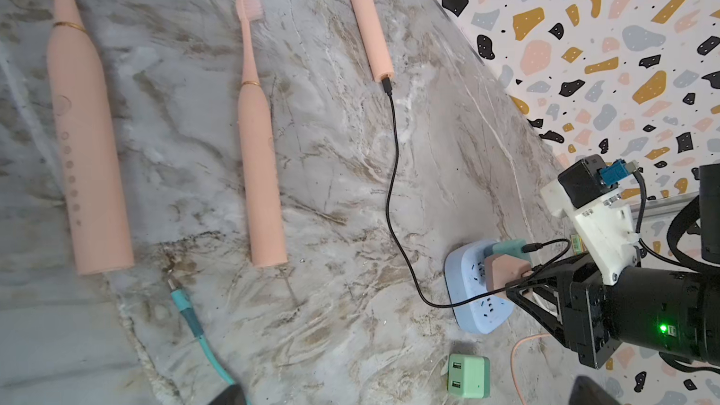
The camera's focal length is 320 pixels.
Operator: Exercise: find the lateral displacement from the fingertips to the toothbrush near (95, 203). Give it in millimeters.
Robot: Best guess: 171mm left.
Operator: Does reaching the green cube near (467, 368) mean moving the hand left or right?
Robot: I'd say right.
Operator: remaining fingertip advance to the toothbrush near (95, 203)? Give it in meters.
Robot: 0.099m forward.
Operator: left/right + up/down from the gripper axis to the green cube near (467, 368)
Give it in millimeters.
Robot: It's 70mm right and 206mm down.
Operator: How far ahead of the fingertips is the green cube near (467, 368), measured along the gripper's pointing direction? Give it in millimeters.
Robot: 178mm more.
